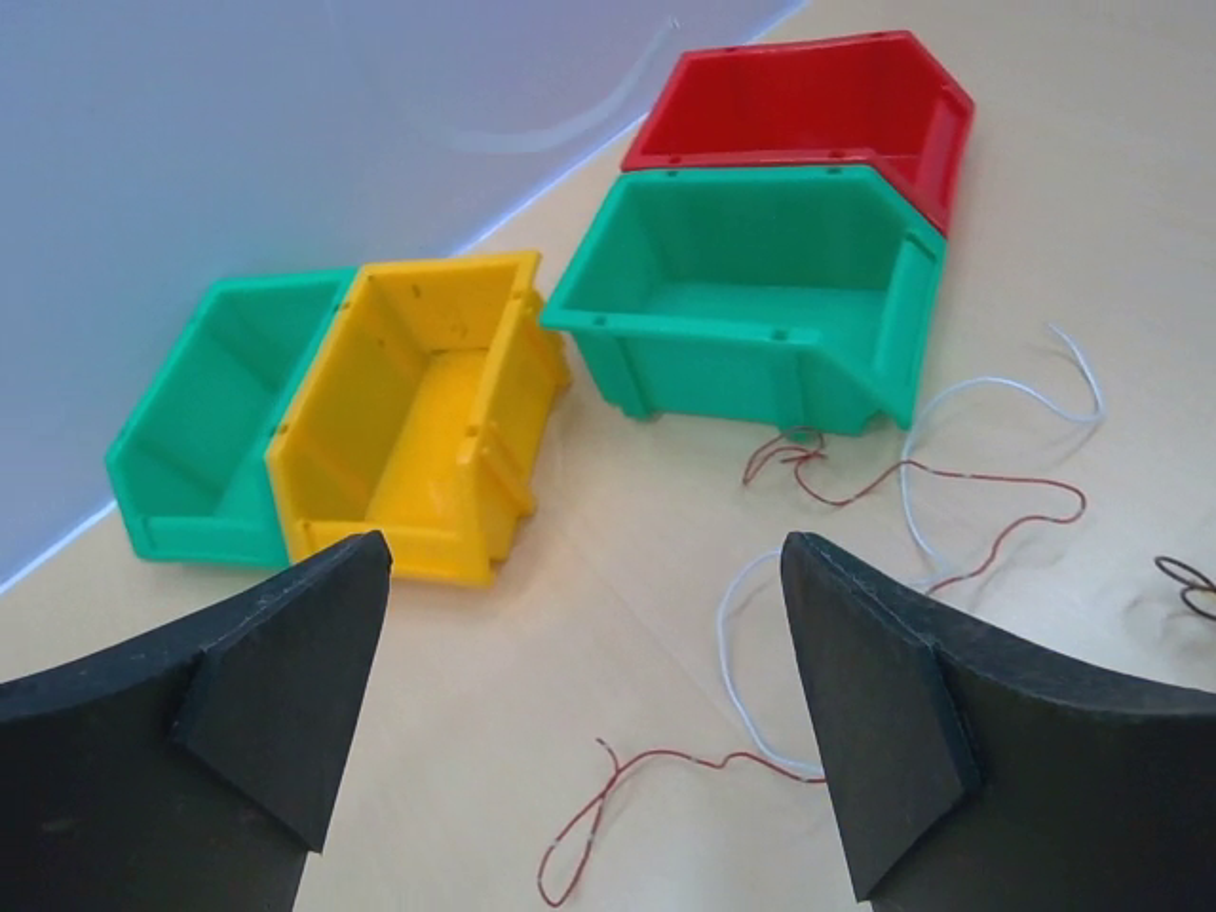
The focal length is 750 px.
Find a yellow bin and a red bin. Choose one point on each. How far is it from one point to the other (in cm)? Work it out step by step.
Yellow bin: pixel (411, 428), depth ≈ 46.8 cm
Red bin: pixel (867, 99), depth ≈ 45.3 cm
Gap across the image ≈ 34.7 cm
Depth gap = 46.8 - 45.3 = 1.5 cm
Straight-line distance = √(gap across the image² + depth gap²) = √(34.7² + 1.5²) = 34.7 cm
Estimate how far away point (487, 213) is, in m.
0.572
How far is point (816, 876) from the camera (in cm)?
27.9
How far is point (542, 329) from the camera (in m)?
0.406
